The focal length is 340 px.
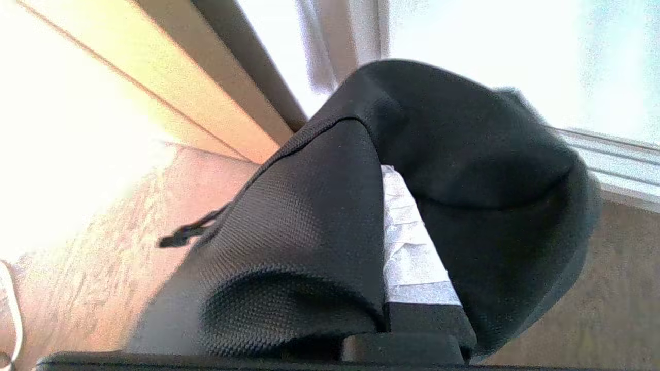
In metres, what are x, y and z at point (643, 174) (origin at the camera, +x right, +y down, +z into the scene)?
(0.592, -0.030, 0.637)

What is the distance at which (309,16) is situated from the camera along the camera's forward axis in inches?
15.33

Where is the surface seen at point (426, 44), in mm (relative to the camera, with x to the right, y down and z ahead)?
(211, -329, 756)

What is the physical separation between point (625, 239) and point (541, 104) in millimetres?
325

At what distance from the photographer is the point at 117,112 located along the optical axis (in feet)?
2.303

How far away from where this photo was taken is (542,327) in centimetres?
67.1

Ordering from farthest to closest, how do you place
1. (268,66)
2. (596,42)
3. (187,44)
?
(596,42)
(268,66)
(187,44)

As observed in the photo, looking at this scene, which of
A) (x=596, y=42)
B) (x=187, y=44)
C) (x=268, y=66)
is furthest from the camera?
(x=596, y=42)

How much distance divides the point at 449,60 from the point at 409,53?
0.091m

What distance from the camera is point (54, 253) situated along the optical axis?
88.6 cm

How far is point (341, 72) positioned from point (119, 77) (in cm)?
30.2

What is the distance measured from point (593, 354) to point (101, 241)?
1.149 metres

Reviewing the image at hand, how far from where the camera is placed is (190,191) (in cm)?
85.6

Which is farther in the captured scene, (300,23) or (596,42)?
(596,42)

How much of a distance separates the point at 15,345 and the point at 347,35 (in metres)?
1.087

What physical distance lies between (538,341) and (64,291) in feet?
3.691

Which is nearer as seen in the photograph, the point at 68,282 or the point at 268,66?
the point at 268,66

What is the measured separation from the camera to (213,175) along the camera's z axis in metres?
0.853

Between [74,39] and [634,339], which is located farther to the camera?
[634,339]

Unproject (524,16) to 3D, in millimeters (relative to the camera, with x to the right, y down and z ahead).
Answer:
(420, -383, 733)

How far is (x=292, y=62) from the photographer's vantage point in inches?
18.92

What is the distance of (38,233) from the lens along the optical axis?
905mm

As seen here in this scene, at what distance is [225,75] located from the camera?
36.2 centimetres
